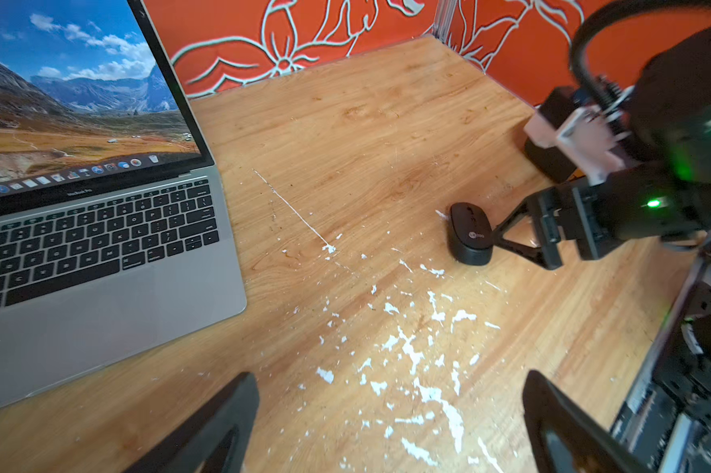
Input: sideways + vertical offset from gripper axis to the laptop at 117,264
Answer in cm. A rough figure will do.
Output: It's 30 centimeters to the left and 8 centimeters down in the gripper's frame.
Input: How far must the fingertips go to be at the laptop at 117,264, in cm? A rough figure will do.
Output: About 36 centimeters straight-line.
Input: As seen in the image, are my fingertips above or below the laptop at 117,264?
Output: In the image, the fingertips are below the laptop at 117,264.
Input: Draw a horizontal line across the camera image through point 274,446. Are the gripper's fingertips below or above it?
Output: The gripper's fingertips appear above point 274,446 in the camera image.
